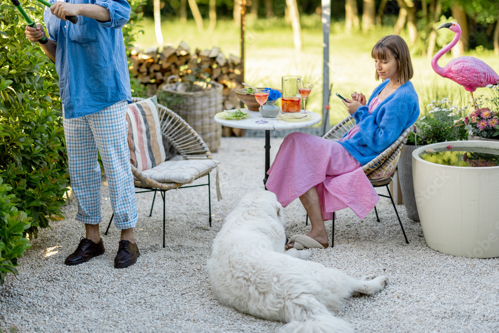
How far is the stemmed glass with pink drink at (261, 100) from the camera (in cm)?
352.7
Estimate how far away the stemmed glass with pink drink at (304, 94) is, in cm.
370.5
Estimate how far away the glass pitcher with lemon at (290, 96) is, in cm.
380.6
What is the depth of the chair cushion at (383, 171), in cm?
345.9
